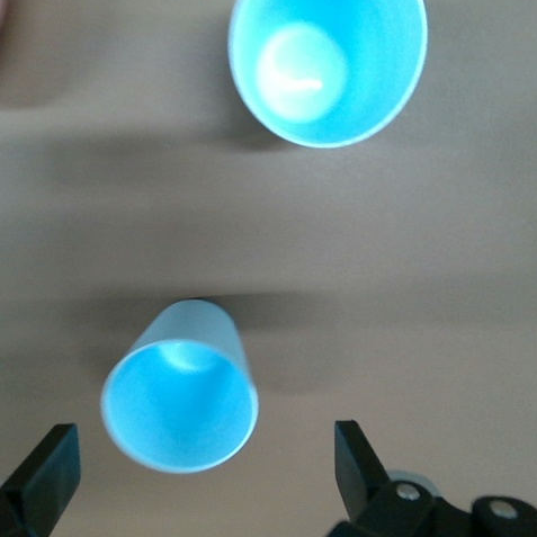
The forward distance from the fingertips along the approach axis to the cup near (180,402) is 109 millimeters.
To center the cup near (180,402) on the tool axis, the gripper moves 24 millimeters left and 38 millimeters down.
